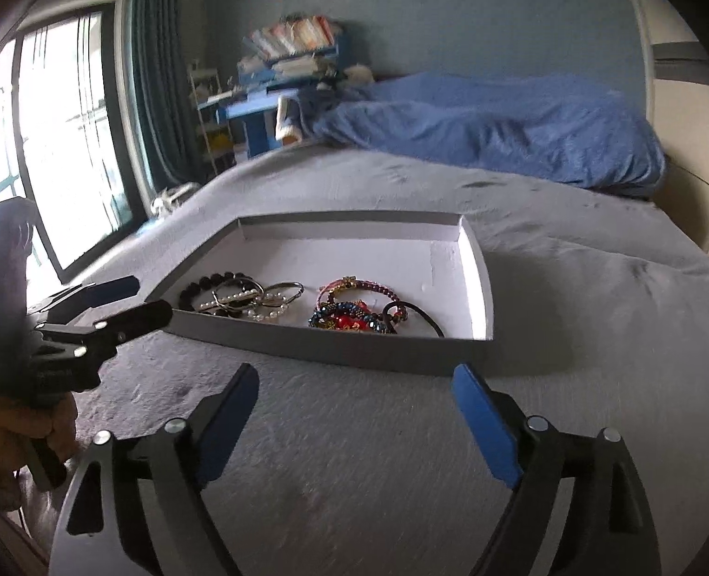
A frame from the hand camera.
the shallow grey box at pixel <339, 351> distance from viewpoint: 7.2 inches
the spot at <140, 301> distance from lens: 11.0 inches
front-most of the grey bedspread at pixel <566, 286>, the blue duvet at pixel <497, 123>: the grey bedspread
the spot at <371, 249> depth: 12.6 inches
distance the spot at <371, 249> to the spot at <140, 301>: 11.5 inches
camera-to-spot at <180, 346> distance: 8.6 inches
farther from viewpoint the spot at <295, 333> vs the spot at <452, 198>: the spot at <452, 198>
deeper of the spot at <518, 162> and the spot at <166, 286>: the spot at <518, 162>
